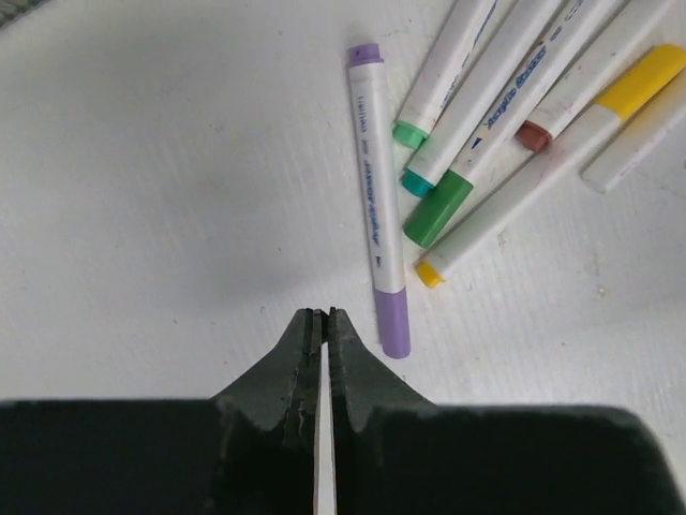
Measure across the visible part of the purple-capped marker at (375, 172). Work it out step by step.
Real size ≈ 12.5 cm
Endpoints: (363, 45), (394, 357)
Size in the image = √((394 − 363)² + (357 − 45)²) = 314 px
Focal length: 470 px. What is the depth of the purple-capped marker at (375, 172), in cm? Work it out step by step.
Depth = focal length × real size ÷ size in the image = 470 × 12.5 ÷ 314 = 18.7 cm
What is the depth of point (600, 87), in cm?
16.8
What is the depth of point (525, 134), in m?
0.17
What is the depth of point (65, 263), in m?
0.19
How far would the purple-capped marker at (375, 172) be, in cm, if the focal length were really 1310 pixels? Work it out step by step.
Depth = focal length × real size ÷ size in the image = 1310 × 12.5 ÷ 314 = 52.1 cm
